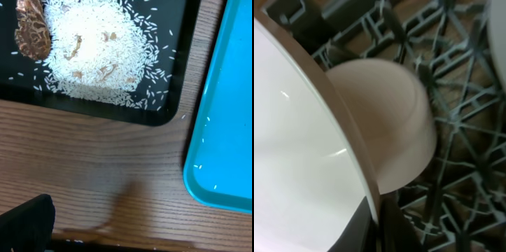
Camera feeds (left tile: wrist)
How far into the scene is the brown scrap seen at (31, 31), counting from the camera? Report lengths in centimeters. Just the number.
24.9

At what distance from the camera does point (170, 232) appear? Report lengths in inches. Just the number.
12.5

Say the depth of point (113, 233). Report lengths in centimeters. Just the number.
32.8

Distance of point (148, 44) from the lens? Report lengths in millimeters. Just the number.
256

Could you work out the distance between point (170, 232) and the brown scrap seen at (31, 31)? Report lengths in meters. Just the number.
0.303

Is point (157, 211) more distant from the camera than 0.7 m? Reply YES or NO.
NO

